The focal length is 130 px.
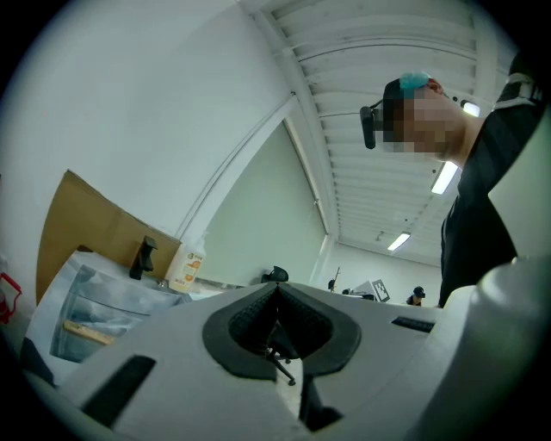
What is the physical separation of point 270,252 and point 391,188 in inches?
93.28

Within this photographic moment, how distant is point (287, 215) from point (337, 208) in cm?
196.0

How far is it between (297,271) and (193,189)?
7.795 ft

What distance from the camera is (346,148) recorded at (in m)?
1.734

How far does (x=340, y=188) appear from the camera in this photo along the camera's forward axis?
254.1 centimetres

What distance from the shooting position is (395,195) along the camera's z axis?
191.3cm

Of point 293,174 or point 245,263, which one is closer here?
point 245,263

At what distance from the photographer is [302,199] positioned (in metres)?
2.188

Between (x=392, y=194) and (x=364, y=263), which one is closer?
(x=392, y=194)

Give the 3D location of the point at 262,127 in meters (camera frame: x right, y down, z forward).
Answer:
(-0.098, -0.698, 0.866)

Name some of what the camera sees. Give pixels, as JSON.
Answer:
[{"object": "pan handle", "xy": [86, 333]}]

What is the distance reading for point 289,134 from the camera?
1.562 meters

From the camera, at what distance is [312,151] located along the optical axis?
1.773 m

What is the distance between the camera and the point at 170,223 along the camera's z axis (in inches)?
20.80

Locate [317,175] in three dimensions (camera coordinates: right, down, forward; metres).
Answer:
(0.743, -0.767, 2.169)

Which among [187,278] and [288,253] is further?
[288,253]

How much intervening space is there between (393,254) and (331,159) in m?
3.743

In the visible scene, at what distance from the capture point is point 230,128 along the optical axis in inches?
27.62
